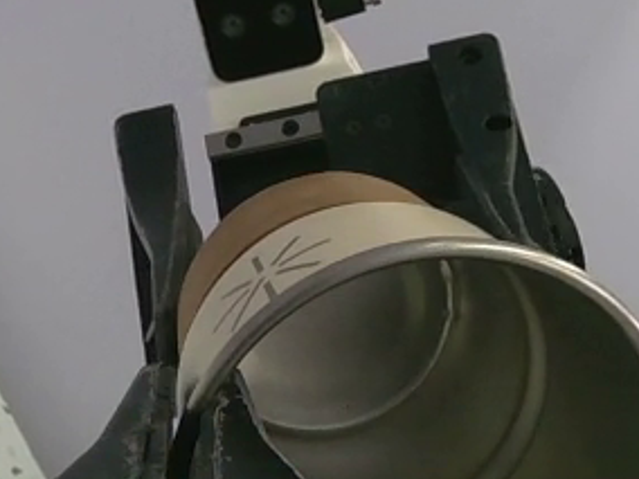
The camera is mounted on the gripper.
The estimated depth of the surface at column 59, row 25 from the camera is 89.1cm.
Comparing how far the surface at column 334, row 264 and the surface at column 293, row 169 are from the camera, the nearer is the surface at column 334, row 264.
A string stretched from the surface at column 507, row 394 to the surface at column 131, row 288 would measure 75.3cm.
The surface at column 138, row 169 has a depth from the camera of 26.9cm.
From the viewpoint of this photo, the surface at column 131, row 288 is 89.4cm away.
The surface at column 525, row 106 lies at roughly 84.2cm from the camera.
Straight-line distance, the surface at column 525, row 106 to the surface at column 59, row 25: 47.5cm.
